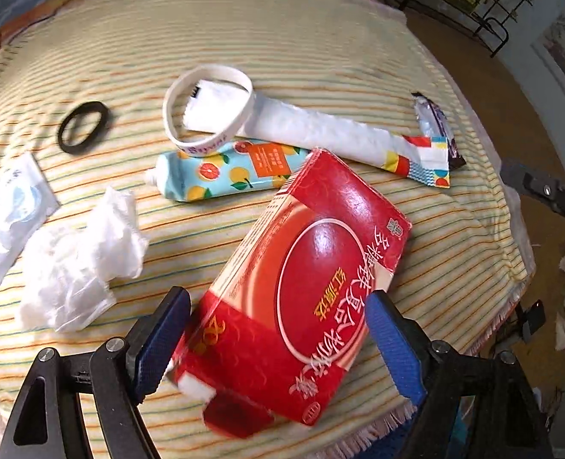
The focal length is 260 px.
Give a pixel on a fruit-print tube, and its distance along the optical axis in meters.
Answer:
(227, 172), 0.141 meters

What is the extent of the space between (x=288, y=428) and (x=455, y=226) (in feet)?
0.663

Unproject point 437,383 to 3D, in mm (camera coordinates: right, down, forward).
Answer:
(44, 43, 55)

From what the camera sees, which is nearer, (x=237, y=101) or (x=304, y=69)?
(x=237, y=101)

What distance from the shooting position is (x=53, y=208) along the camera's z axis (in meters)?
0.114

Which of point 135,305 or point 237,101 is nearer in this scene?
point 135,305

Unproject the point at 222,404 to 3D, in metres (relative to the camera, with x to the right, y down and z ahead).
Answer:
(-0.026, 0.080, 0.098)

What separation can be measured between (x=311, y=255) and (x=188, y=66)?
16.5 centimetres

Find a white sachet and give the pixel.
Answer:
(11,213)

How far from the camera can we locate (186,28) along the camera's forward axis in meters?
0.176

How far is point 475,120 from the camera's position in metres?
0.289

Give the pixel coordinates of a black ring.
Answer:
(84, 127)

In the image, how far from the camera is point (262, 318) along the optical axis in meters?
0.113

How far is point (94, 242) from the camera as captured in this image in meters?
0.089

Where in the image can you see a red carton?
[300, 286]

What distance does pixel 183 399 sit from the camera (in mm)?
110

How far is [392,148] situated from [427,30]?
1.726m

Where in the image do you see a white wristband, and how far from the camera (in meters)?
[210,110], 0.146 meters

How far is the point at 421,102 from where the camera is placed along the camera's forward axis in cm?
20.8

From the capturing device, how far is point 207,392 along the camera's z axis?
9.9 cm

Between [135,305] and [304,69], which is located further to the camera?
[304,69]

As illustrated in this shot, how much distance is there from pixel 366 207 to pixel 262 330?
0.087 m
